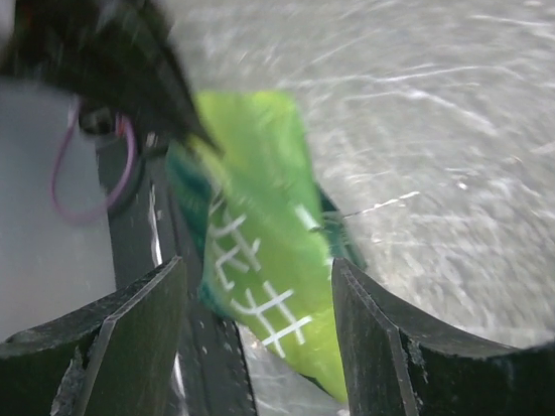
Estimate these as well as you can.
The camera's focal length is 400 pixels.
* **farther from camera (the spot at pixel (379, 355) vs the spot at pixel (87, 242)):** The spot at pixel (87, 242)
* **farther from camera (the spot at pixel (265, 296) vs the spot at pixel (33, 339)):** The spot at pixel (265, 296)
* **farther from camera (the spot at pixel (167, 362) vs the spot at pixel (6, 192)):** The spot at pixel (6, 192)
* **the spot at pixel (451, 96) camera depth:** 0.442 metres
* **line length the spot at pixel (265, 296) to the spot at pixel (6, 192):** 0.457 metres
